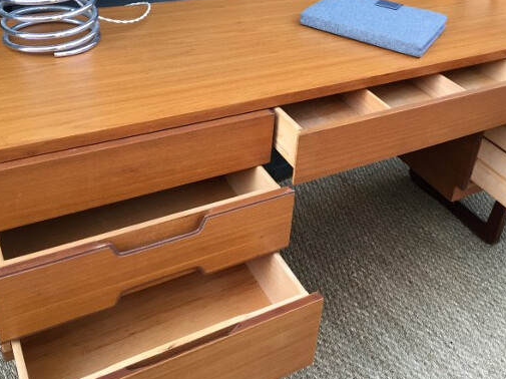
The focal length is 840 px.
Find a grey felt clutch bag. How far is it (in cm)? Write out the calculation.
Location: (376, 21)
Endpoints: (306, 9), (440, 33)
Size in pixels = √((440 - 306)² + (33 - 9)²) = 136 px
True size ≈ 31.2 cm
Distance from the camera = focal length × true size / size in pixels = 840 × 31.2 / 136 = 192.7 cm
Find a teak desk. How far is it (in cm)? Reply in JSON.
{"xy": [198, 124], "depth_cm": 158.8}
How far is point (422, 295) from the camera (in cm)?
225.4
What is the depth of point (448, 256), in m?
2.415
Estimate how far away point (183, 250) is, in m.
1.584
